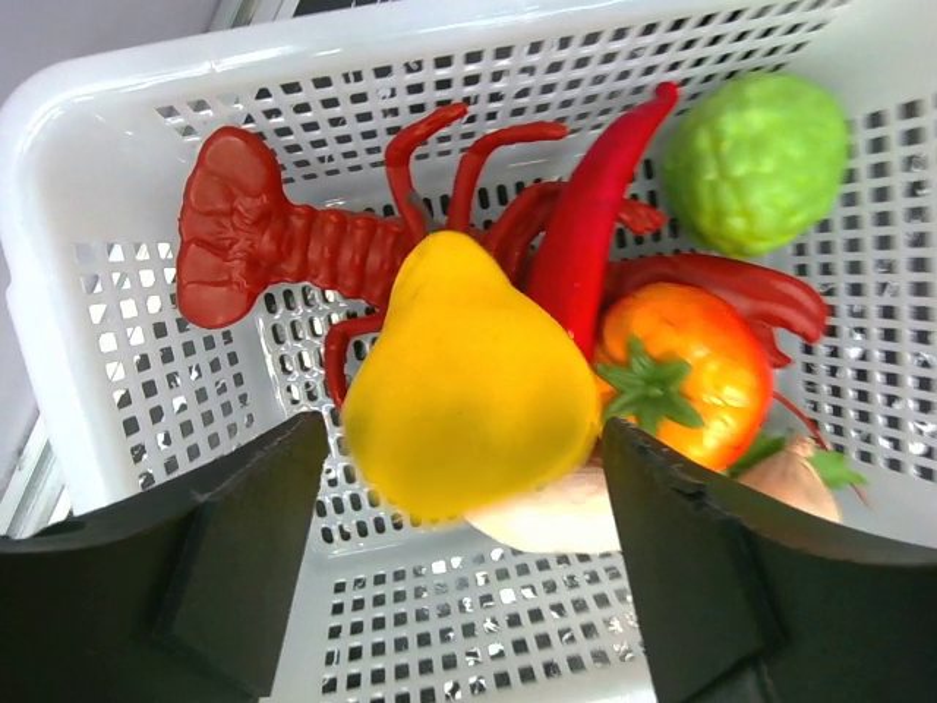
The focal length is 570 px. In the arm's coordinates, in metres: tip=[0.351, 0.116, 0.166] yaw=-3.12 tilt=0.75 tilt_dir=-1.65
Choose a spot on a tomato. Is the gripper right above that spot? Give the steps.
Tomato: at (688, 366)
Spot straight below the gripper: (460, 422)
Error right in the image ≈ 0.087 m
Error up in the image ≈ 0.009 m
Image right, in the arm's axes = (cos(yaw), sin(yaw)) = (cos(-3.12), sin(-3.12)) = (-1.000, -0.022)
Image up, in the arm's axes = (-sin(yaw), cos(yaw)) = (0.022, -1.000)
Move = error right × image right + error up × image up = 0.087 × (-1.000, -0.022) + 0.009 × (0.022, -1.000) = (-0.087, -0.011) m
Target = tip + move = (0.351, 0.116) + (-0.087, -0.011) = (0.264, 0.105) m
Length of the move = √((-0.087)² + (-0.011)²) = 0.088 m
Lined up (within 0.02 m)? 0.088 ≥ 0.02, so no
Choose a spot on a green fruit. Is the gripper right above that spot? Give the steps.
Green fruit: at (754, 161)
Spot straight below the gripper: (460, 422)
Error right in the image ≈ 0.118 m
Error up in the image ≈ 0.086 m
Image right, in the arm's axes = (cos(yaw), sin(yaw)) = (cos(-3.12), sin(-3.12)) = (-1.000, -0.022)
Image up, in the arm's axes = (-sin(yaw), cos(yaw)) = (0.022, -1.000)
Move = error right × image right + error up × image up = 0.118 × (-1.000, -0.022) + 0.086 × (0.022, -1.000) = (-0.116, -0.089) m
Target = tip + move = (0.351, 0.116) + (-0.116, -0.089) = (0.235, 0.027) m
Length of the move = √((-0.116)² + (-0.089)²) = 0.146 m
Lined up (within 0.02 m)? 0.146 ≥ 0.02, so no
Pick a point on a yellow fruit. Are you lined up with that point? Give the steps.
Yellow fruit: at (469, 388)
Spot straight below the gripper: (460, 422)
Error right in the image ≈ 0.002 m
Error up in the image ≈ 0.009 m
Image right, in the arm's axes = (cos(yaw), sin(yaw)) = (cos(-3.12), sin(-3.12)) = (-1.000, -0.022)
Image up, in the arm's axes = (-sin(yaw), cos(yaw)) = (0.022, -1.000)
Move = error right × image right + error up × image up = 0.002 × (-1.000, -0.022) + 0.009 × (0.022, -1.000) = (-0.002, -0.009) m
Target = tip + move = (0.351, 0.116) + (-0.002, -0.009) = (0.349, 0.107) m
Length of the move = √((-0.002)² + (-0.009)²) = 0.009 m
Lined up (within 0.02 m)? 0.009 < 0.02, so yes
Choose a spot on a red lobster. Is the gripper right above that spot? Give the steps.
Red lobster: at (278, 242)
Spot straight below the gripper: (460, 422)
Error right in the image ≈ -0.067 m
Error up in the image ≈ 0.053 m
Image right, in the arm's axes = (cos(yaw), sin(yaw)) = (cos(-3.12), sin(-3.12)) = (-1.000, -0.022)
Image up, in the arm's axes = (-sin(yaw), cos(yaw)) = (0.022, -1.000)
Move = error right × image right + error up × image up = -0.067 × (-1.000, -0.022) + 0.053 × (0.022, -1.000) = (0.068, -0.052) m
Target = tip + move = (0.351, 0.116) + (0.068, -0.052) = (0.419, 0.064) m
Length of the move = √(0.068² + (-0.052)²) = 0.086 m
Lined up (within 0.02 m)? 0.086 ≥ 0.02, so no
